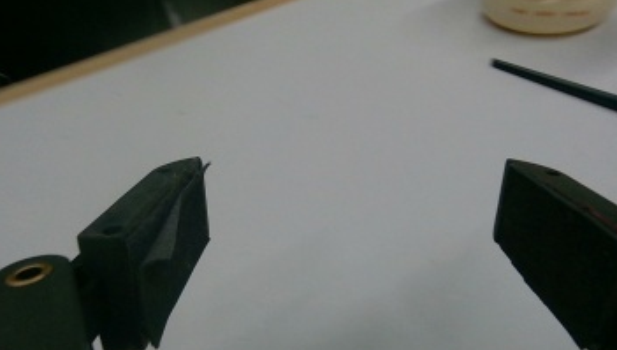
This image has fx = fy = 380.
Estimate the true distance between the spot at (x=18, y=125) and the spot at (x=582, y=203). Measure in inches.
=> 14.7 inches
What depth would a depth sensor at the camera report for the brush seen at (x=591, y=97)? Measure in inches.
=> 9.6 inches
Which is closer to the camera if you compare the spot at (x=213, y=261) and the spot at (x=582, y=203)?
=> the spot at (x=582, y=203)
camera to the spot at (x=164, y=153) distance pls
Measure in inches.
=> 10.2 inches
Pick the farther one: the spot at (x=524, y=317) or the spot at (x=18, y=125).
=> the spot at (x=18, y=125)
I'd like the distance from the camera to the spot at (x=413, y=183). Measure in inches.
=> 8.3 inches
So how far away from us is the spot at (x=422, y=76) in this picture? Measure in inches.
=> 11.4 inches
